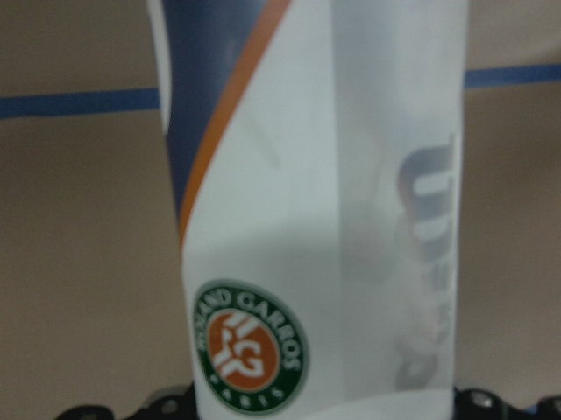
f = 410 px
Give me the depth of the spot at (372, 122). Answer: 71 mm.
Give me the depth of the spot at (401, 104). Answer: 74 mm.
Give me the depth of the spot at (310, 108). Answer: 68 mm.
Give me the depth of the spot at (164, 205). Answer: 209 mm.
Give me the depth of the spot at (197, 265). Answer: 82 mm.
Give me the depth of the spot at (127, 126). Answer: 199 mm.
